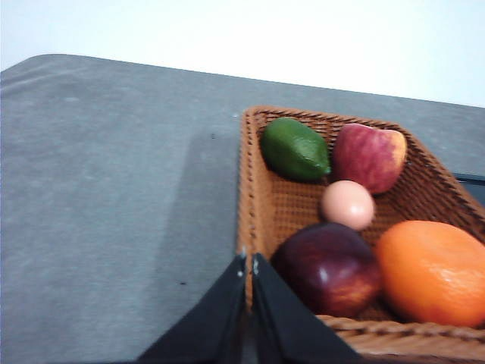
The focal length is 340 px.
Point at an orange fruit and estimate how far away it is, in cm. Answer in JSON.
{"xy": [433, 271], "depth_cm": 20.7}
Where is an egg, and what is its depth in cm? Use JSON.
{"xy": [348, 205], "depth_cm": 28.9}
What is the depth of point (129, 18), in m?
0.639
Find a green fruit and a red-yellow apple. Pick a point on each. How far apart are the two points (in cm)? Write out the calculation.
Green fruit: pixel (295, 149), depth ≈ 34.8 cm
Red-yellow apple: pixel (369, 157), depth ≈ 33.1 cm
Difference across the image ≈ 6.9 cm
Depth difference = 34.8 − 33.1 = 1.7 cm
Straight-line distance = √(difference across the image² + depth difference²) = √(6.9² + 1.7²) = 7.1 cm
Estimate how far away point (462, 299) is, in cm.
19.9
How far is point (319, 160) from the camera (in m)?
0.349
